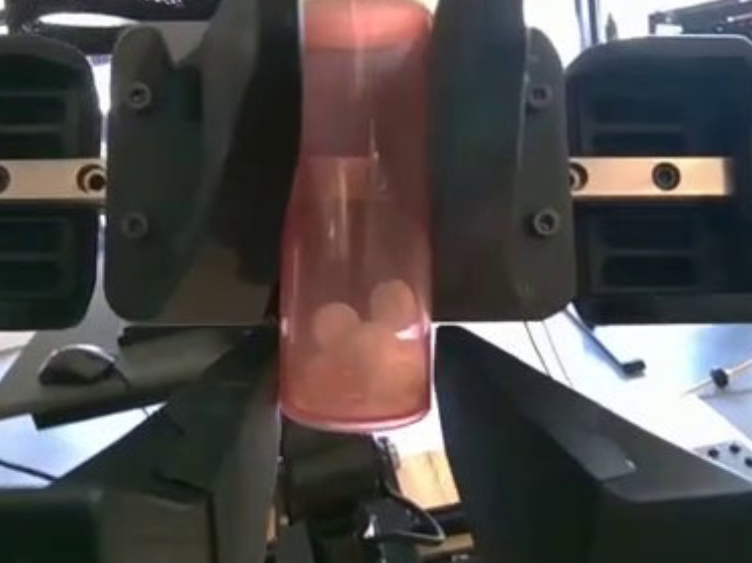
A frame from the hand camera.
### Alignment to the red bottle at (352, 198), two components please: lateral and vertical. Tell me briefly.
Roughly 0.4cm to the left and 2.6cm up.

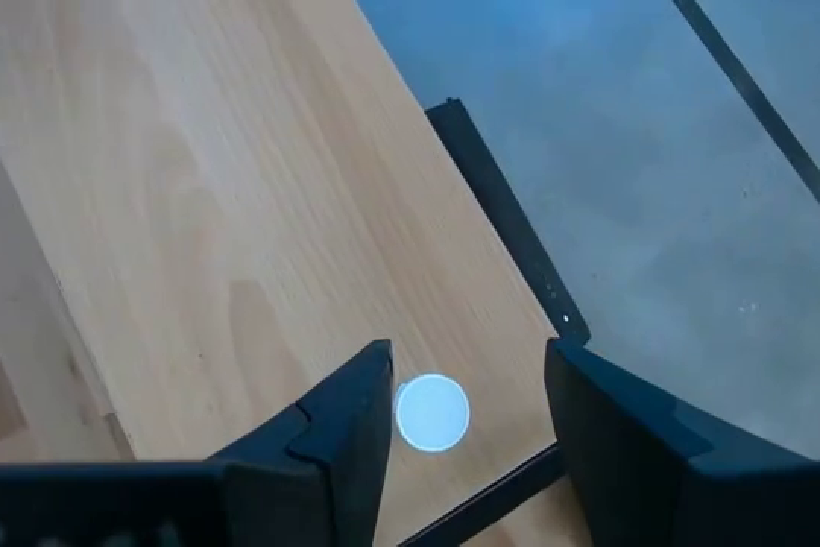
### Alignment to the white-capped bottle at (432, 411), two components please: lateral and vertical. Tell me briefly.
Roughly 1.0cm to the left and 4.9cm down.

